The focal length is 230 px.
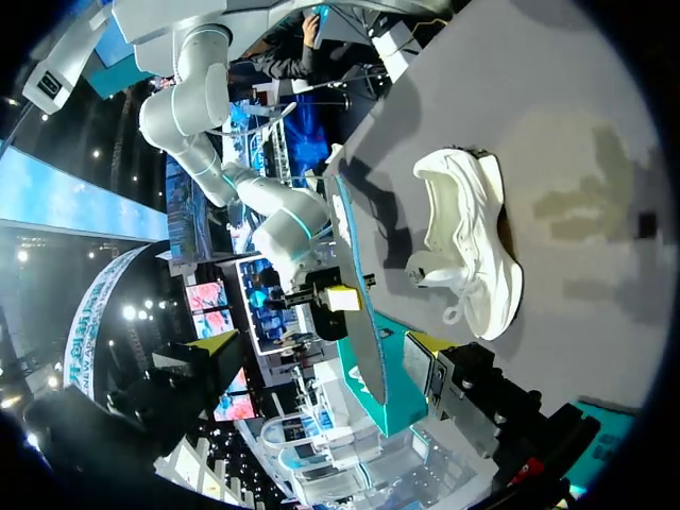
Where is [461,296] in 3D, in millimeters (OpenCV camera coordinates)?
(177, 58, 269)

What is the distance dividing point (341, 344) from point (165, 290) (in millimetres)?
6197

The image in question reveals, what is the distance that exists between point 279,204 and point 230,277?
6007 millimetres

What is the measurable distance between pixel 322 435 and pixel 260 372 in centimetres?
256.0

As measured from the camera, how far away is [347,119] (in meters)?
2.151

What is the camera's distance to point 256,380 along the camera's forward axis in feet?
18.136

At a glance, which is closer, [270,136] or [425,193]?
[425,193]

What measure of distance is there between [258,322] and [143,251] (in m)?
3.732

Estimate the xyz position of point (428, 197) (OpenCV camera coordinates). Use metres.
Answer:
(0.195, -0.116, 0.417)

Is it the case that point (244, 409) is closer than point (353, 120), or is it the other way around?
point (353, 120)

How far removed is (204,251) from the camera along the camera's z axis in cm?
213.7

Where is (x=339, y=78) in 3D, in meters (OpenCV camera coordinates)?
(0.050, -1.248, 1.234)

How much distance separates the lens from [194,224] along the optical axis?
2.087 meters

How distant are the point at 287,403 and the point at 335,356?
221.6 cm

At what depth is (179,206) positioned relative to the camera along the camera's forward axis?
201.4cm

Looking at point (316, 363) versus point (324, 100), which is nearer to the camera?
point (324, 100)

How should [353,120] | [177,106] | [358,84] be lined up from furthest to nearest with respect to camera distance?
[353,120]
[358,84]
[177,106]

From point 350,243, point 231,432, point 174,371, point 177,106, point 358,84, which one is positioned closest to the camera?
point 174,371

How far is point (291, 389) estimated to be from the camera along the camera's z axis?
5.522 m

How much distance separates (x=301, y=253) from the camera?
47.6 centimetres

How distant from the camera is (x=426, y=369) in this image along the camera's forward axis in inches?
3.05

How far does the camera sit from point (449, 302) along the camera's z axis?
40.7 cm

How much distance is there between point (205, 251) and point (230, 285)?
4019 millimetres
